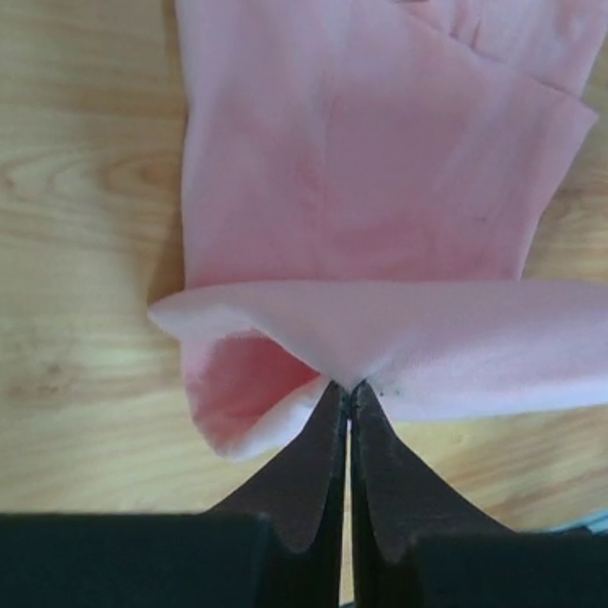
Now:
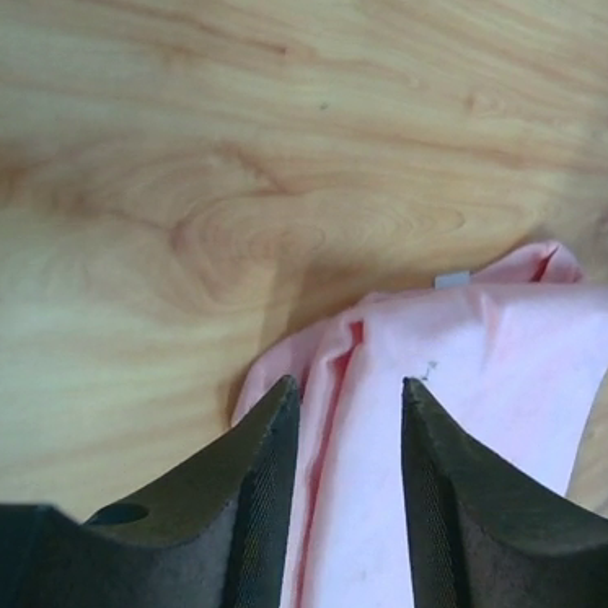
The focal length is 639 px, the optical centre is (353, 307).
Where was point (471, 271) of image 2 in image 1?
out of view
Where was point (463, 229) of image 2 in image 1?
out of view
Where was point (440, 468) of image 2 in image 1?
on the gripper
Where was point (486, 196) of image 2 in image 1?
out of view
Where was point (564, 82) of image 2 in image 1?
out of view
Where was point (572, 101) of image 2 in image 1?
out of view
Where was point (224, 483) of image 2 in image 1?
on the gripper
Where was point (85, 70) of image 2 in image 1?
out of view
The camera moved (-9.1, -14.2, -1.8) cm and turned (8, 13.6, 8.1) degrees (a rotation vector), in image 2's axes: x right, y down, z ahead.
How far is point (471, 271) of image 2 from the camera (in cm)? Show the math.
Match in image 1: out of view, so can't triangulate
Depth by eye ~ 31.9 cm
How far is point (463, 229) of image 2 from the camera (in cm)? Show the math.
Match in image 1: out of view, so can't triangulate
Depth by eye ~ 30.1 cm
